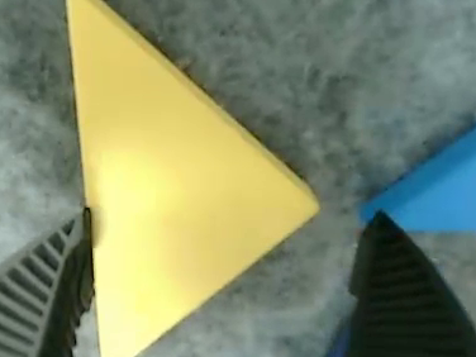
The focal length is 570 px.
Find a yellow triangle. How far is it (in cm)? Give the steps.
Location: (190, 200)
Endpoints: (84, 177), (276, 158)
Apparent size = sqrt((276 - 84)**2 + (177 - 158)**2) = 193 px
Actual size ~ 3.8 cm
Depth = focal length * actual size / apparent size = 570 * 3.8 / 193 = 11.2 cm
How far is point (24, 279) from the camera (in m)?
0.100
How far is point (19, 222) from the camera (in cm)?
12.5
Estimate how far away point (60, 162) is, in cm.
11.9
